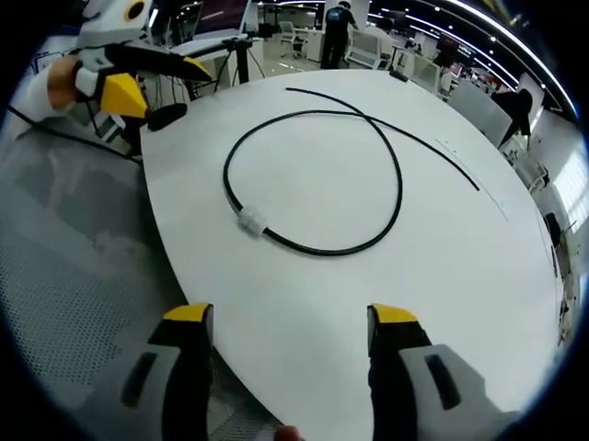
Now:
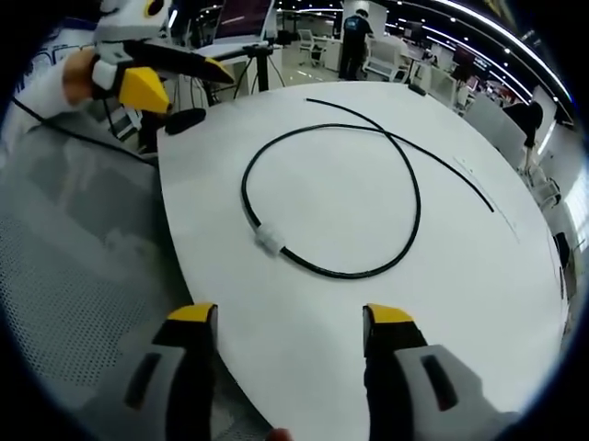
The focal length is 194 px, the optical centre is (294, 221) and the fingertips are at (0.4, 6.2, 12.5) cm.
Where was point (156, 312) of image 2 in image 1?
[150, 310]
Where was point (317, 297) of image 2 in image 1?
[303, 276]
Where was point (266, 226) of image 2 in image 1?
[248, 209]
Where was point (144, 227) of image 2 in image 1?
[132, 224]
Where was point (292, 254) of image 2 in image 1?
[274, 235]
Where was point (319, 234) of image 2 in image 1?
[301, 215]
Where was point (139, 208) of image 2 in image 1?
[126, 205]
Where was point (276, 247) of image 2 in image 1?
[259, 228]
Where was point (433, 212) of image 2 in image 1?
[417, 191]
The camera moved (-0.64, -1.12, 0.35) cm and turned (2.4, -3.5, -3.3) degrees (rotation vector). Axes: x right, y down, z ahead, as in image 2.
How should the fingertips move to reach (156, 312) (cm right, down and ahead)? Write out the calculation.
Same point in image 1: (150, 310)
Lens distortion: too large to triangulate
Depth ~ 14.6 cm
Right of the camera ~ -14.1 cm
Down from the camera ~ 9.4 cm
Offset = (right, down, depth) - fingertips = (-14.1, 9.4, 14.6) - (0.4, 6.2, 12.5) = (-14.5, 3.2, 2.1) cm
Would the fingertips close on that exact spot? no
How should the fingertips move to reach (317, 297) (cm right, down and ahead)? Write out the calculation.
Same point in image 1: (303, 276)
Lens distortion: too large to triangulate
Depth ~ 17.8 cm
Right of the camera ~ 2.3 cm
Down from the camera ~ 7.4 cm
Offset = (right, down, depth) - fingertips = (2.3, 7.4, 17.8) - (0.4, 6.2, 12.5) = (1.9, 1.2, 5.3) cm
Would the fingertips close on that exact spot? no
